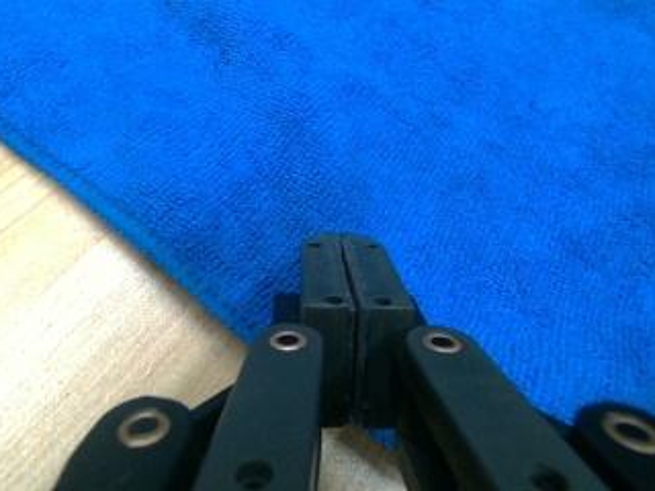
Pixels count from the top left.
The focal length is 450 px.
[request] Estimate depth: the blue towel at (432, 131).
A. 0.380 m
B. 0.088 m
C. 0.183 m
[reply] C
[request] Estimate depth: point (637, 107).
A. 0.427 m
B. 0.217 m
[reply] B
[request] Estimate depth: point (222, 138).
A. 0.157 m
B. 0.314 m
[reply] A
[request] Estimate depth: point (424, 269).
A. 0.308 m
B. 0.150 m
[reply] B
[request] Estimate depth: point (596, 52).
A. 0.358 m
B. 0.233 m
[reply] B
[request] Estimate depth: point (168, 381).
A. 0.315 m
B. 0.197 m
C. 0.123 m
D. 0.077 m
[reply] C
